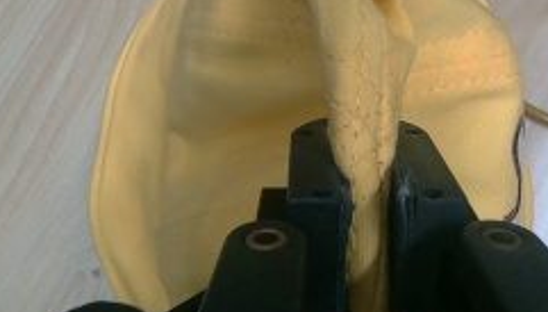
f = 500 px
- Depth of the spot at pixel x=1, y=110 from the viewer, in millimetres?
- 293 mm or so.
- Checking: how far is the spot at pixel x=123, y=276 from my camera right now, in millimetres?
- Looks like 245 mm.
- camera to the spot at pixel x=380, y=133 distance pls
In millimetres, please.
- It's about 90 mm away.
